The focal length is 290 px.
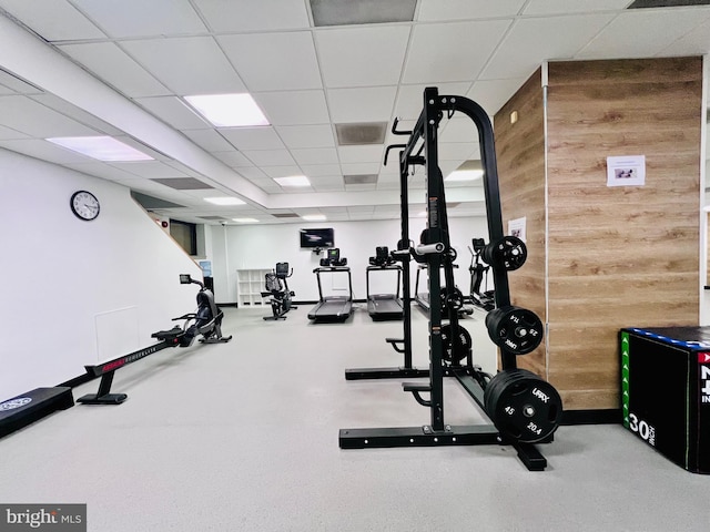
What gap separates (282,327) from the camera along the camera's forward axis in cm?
666

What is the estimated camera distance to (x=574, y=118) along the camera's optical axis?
235 cm

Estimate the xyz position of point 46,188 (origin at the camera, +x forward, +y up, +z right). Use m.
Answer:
(3.53, 0.94, -3.76)

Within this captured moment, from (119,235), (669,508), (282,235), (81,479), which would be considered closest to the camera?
(669,508)

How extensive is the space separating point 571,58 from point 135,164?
4761 millimetres

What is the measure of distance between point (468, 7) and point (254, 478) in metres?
3.32

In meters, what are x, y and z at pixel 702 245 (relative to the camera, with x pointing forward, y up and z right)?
(2.33, 0.17, 2.80)

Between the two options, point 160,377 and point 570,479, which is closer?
point 570,479

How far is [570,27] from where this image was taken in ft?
6.47

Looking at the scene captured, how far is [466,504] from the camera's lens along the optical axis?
1.70 metres

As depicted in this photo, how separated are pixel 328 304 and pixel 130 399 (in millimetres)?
5485

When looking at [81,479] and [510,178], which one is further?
[510,178]

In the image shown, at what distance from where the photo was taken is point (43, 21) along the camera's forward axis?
5.82ft

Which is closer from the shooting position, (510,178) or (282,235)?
(510,178)

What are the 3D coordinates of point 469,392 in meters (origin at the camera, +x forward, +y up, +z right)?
(2.79, -1.22, 1.11)

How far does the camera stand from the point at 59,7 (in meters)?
1.68

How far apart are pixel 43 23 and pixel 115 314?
151 inches

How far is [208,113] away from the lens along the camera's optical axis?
2973 millimetres

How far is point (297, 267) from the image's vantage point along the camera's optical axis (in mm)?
9836

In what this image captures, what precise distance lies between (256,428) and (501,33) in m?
3.61

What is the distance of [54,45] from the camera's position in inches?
78.1

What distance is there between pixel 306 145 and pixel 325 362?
9.91ft

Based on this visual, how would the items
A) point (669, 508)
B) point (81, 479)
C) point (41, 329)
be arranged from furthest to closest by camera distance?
point (41, 329) > point (81, 479) > point (669, 508)
